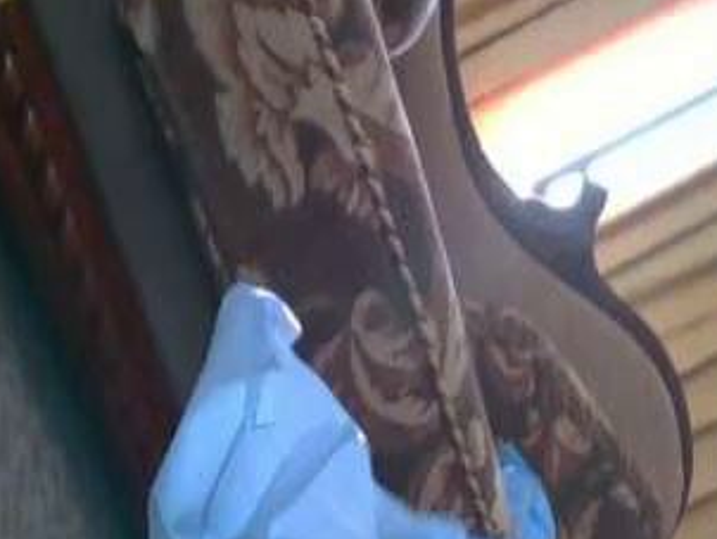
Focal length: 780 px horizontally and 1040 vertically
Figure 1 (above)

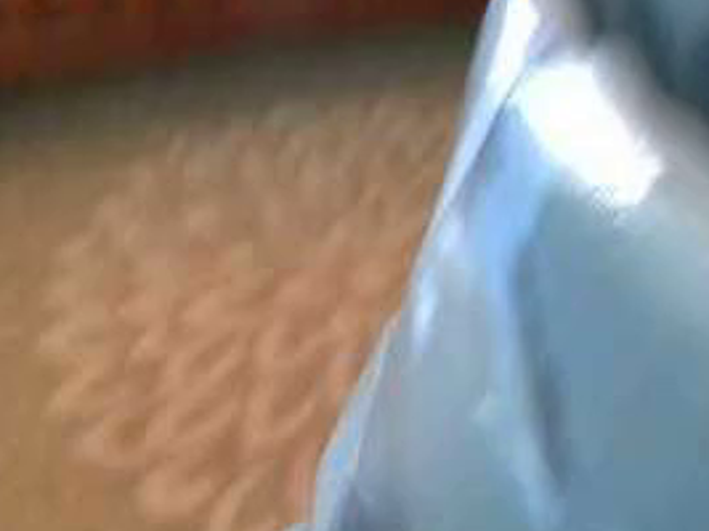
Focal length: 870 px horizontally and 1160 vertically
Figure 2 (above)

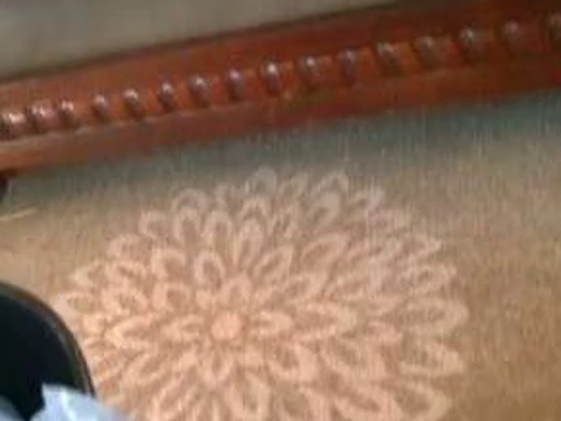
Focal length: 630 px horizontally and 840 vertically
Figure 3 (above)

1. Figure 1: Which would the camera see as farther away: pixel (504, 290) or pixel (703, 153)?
pixel (703, 153)
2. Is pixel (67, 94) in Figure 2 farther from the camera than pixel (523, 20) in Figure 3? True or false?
true
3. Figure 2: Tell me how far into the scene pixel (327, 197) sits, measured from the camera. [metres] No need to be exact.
~0.7 m
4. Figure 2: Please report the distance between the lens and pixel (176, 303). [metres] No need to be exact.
~0.6 m
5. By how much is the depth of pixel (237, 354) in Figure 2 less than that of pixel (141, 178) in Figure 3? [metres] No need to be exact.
0.3 m
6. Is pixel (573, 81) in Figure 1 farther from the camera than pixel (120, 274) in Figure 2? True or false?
true
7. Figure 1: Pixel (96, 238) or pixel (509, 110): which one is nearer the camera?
pixel (96, 238)
